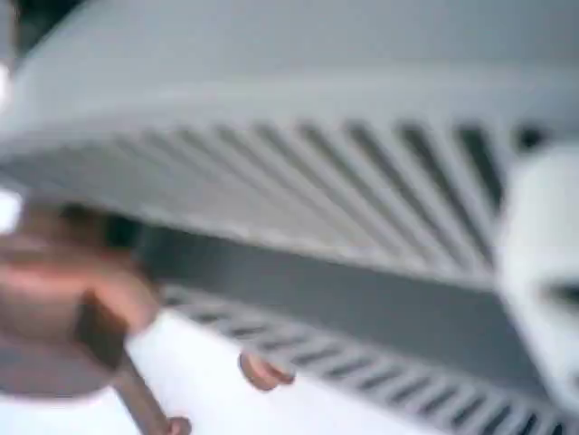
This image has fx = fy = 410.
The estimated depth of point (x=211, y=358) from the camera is 244 mm.
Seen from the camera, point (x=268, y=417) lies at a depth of 230 mm.
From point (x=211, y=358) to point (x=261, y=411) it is 42 mm.
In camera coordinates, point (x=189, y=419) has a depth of 229 mm.
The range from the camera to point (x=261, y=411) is 231 mm.
